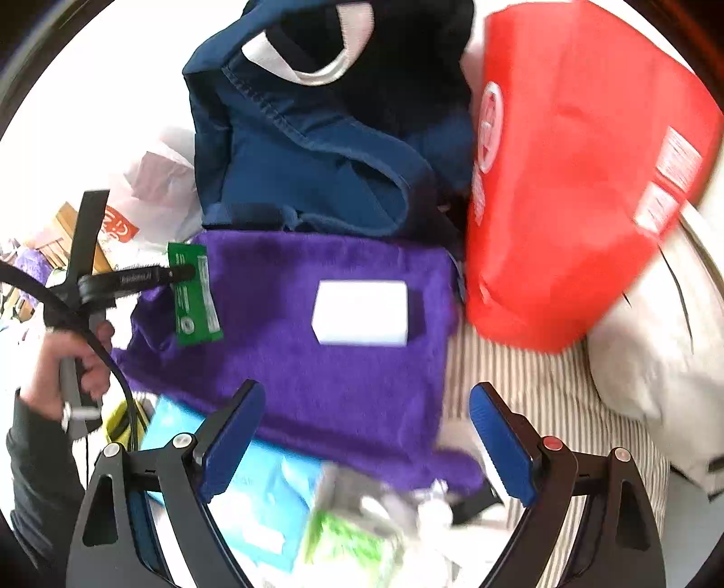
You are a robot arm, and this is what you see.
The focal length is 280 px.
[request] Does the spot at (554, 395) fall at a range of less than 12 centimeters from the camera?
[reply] No.
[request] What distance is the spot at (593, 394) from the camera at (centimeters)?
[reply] 20.1 centimeters.
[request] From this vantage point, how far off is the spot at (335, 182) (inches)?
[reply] 12.4 inches.
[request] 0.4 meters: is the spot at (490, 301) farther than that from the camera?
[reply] No.
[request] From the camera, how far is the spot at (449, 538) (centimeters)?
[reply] 15.1 centimeters.
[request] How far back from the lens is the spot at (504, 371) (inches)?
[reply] 9.1 inches.
